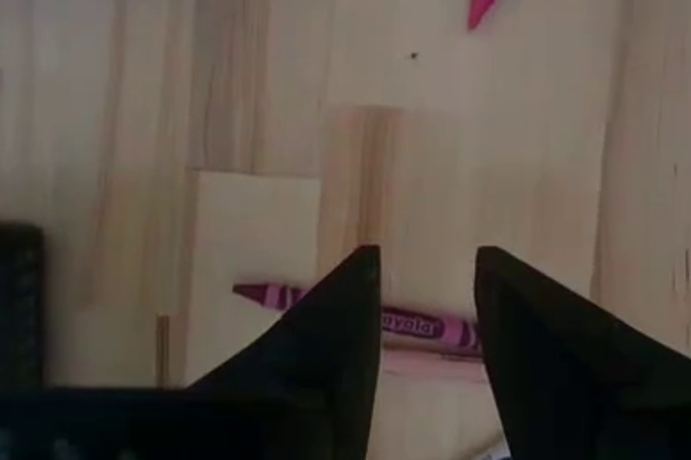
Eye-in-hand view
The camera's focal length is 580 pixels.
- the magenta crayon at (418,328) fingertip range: 8.7cm
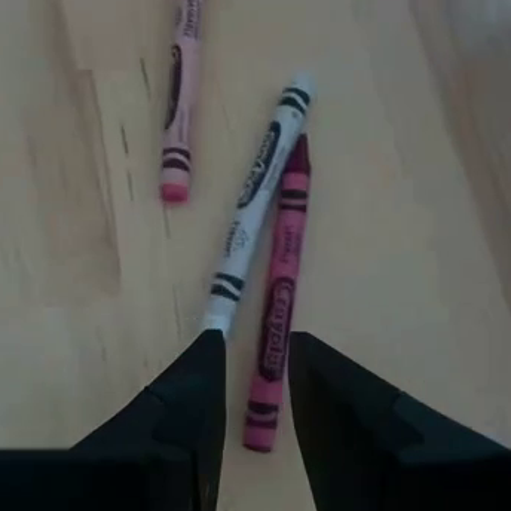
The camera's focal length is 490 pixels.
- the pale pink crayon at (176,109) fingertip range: 7.8cm
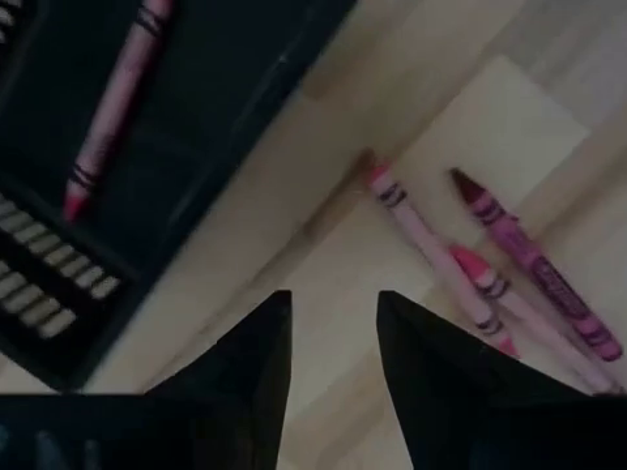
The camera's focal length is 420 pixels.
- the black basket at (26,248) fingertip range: 11.9cm
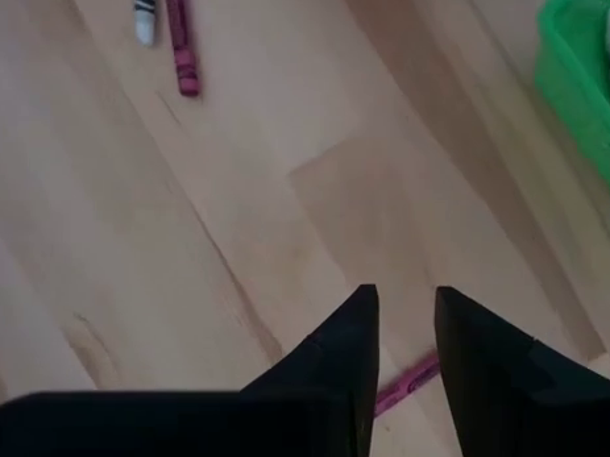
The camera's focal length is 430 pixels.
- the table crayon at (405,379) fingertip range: 11.4cm
